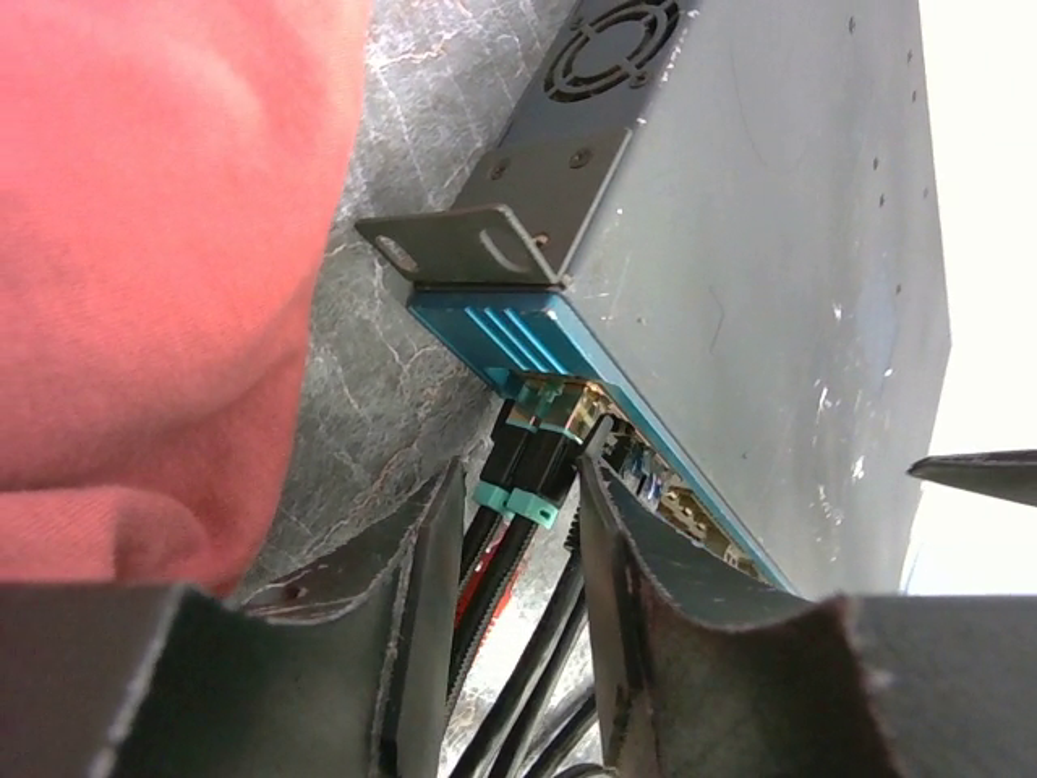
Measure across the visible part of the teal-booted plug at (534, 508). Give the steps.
Actual size ≈ 1.1 cm
Endpoints: (509, 496), (554, 518)
Apparent size = √((554 − 509)² + (518 − 496)²) = 50 px
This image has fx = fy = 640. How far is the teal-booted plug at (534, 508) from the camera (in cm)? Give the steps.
Depth = focal length × actual size ÷ apparent size = 640 × 1.1 ÷ 50 = 14.1 cm
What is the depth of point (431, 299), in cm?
14.2
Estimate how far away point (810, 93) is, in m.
0.210
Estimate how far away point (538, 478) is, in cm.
14.3
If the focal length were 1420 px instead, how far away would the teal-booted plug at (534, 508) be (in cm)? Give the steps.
Depth = focal length × actual size ÷ apparent size = 1420 × 1.1 ÷ 50 = 31.2 cm
